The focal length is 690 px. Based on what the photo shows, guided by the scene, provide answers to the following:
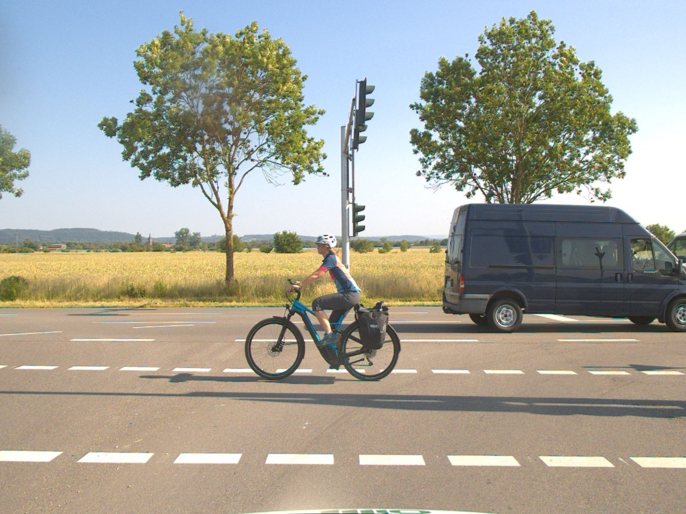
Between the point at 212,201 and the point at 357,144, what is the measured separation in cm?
1326

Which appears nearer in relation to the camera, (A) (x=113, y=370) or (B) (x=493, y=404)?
(B) (x=493, y=404)

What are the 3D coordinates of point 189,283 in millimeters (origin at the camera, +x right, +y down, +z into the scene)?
(-7558, 1262, 34069)

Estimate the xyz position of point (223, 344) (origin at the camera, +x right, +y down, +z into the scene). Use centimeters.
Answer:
(-205, 144, 1191)

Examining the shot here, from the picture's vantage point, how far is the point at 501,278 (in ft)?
46.7

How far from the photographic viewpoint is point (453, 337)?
1316cm

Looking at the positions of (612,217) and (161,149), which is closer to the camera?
(612,217)

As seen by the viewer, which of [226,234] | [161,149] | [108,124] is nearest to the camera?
[108,124]

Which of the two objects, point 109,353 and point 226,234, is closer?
point 109,353

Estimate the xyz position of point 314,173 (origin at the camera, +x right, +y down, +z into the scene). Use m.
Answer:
(-1.41, -3.98, 34.55)

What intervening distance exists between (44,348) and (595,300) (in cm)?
1056

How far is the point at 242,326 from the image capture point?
15566 millimetres

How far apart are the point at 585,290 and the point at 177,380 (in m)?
9.16

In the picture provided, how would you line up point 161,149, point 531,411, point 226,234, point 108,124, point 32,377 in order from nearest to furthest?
1. point 531,411
2. point 32,377
3. point 108,124
4. point 226,234
5. point 161,149

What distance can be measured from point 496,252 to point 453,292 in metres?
1.20

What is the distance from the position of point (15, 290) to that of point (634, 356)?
29331 millimetres

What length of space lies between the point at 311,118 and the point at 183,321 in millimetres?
18209

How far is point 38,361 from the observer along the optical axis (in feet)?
32.1

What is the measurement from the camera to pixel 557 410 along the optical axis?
681 centimetres

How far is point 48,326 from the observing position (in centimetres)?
1570

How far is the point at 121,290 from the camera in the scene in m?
33.1

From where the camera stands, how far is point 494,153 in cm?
3244

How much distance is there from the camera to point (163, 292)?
107ft
